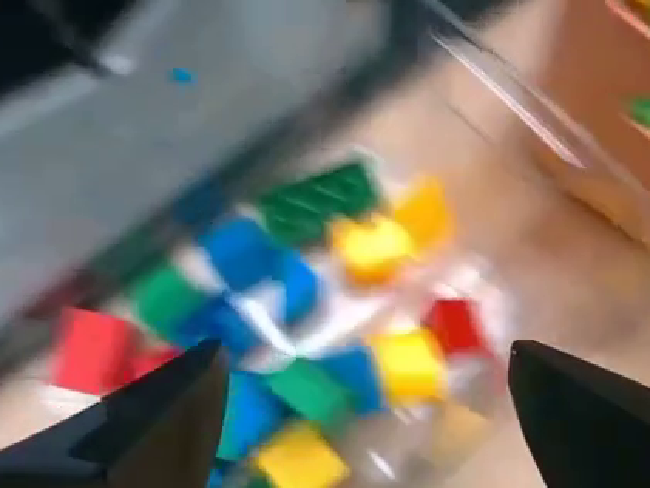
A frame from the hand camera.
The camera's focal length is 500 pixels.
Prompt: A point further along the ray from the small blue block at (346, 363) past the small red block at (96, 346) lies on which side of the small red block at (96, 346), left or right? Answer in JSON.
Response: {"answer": "left"}

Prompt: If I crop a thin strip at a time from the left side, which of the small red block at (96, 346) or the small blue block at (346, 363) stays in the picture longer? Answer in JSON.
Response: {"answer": "the small blue block"}

